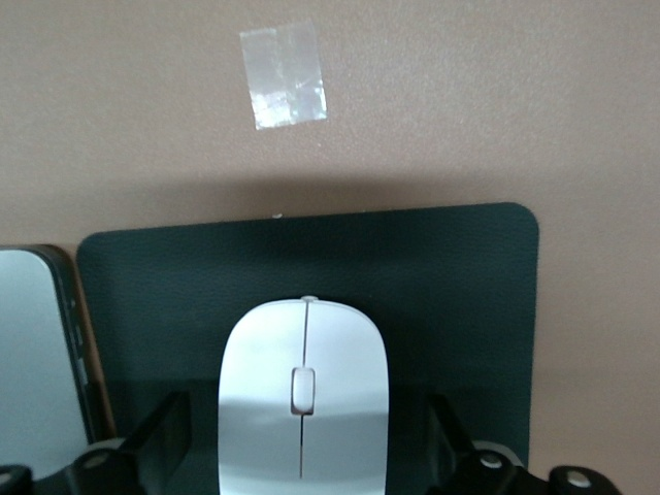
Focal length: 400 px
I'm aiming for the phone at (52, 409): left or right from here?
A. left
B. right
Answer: A.
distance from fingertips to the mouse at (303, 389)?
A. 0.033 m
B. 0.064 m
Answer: A.
